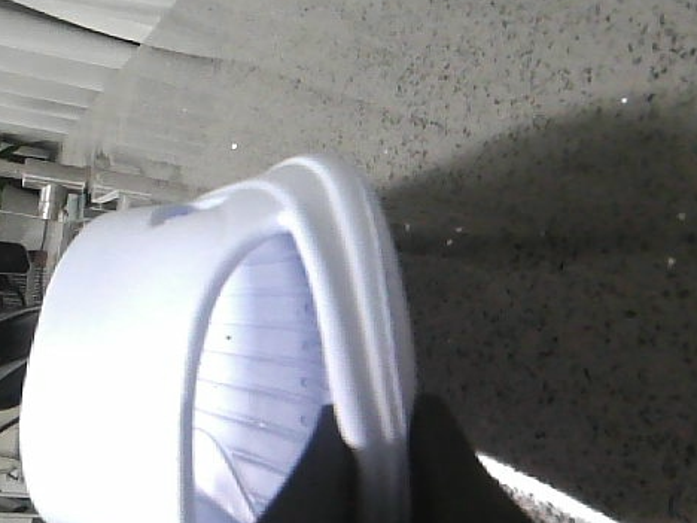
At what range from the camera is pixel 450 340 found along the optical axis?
25.2 cm

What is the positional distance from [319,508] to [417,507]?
0.040 feet

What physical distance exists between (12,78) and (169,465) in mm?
1231

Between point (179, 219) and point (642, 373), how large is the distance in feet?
0.383

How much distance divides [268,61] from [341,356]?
393mm

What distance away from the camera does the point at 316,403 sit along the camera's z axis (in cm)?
15.4

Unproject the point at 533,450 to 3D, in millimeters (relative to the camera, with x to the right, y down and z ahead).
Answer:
(53, 54, 208)

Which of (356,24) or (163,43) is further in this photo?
(163,43)

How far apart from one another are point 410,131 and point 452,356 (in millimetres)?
98

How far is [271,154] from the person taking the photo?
43.8cm

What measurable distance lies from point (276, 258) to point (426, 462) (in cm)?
8.1

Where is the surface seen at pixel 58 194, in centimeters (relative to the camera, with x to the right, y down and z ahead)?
(-43.6, -10.1, 113.0)

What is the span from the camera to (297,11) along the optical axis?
0.432m

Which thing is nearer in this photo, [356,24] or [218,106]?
[356,24]

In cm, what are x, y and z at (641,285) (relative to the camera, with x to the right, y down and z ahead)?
(7.4, 0.6, 18.2)

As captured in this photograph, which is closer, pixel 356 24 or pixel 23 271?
pixel 356 24

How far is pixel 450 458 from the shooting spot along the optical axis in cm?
9.2

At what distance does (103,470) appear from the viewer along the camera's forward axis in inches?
5.26

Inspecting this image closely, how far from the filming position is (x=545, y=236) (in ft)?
0.708

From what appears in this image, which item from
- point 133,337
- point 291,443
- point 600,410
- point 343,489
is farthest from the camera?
point 600,410

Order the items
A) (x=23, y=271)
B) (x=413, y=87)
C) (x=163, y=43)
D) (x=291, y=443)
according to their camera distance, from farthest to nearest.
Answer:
(x=163, y=43) > (x=23, y=271) > (x=413, y=87) > (x=291, y=443)

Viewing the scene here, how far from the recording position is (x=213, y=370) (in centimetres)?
17.4

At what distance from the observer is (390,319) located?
0.356 feet
